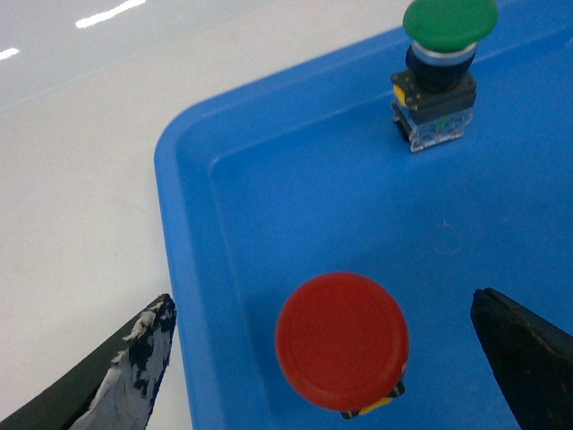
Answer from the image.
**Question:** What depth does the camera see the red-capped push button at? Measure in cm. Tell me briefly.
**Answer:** Roughly 9.9cm.

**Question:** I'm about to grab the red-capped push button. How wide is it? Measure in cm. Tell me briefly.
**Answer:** I'd estimate 3.7cm.

